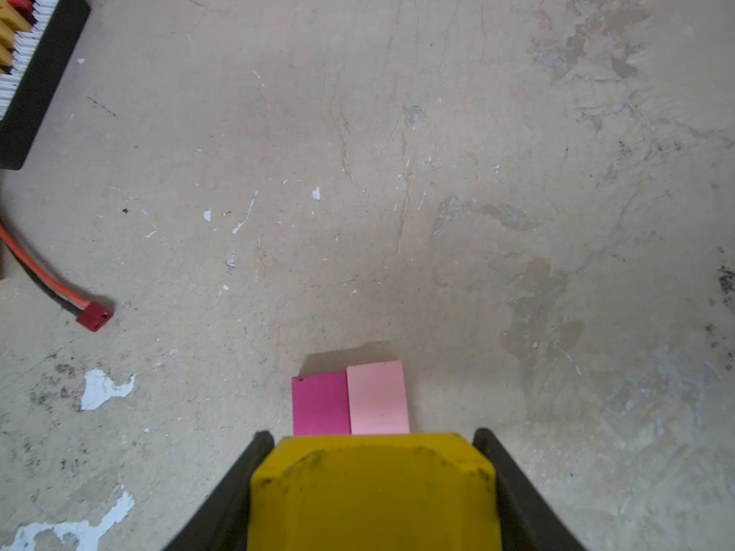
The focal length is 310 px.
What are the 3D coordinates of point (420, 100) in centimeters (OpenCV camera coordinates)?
(3.7, -11.5, 21.7)

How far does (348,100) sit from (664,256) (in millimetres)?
222

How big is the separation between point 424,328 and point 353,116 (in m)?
0.14

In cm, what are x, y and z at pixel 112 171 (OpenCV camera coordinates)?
(-17.2, -6.5, 21.0)

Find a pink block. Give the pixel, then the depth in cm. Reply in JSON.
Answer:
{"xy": [377, 398], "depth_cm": 15.6}

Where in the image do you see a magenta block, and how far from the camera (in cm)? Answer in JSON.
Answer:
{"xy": [320, 403], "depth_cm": 15.6}

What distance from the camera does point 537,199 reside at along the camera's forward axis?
0.20 meters

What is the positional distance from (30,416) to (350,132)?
0.24 meters

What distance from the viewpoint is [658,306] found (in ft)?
0.59

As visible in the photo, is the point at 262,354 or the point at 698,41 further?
the point at 698,41

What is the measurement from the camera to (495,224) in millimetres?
194

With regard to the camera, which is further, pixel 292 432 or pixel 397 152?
pixel 397 152

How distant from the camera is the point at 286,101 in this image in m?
0.22

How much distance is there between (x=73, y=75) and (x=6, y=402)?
0.21 meters

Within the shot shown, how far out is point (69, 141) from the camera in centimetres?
21.6

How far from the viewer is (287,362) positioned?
0.580 feet

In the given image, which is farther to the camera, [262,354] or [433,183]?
[433,183]

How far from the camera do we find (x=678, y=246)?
7.37 inches

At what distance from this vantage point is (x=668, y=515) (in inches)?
6.09

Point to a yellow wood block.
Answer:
[373, 491]
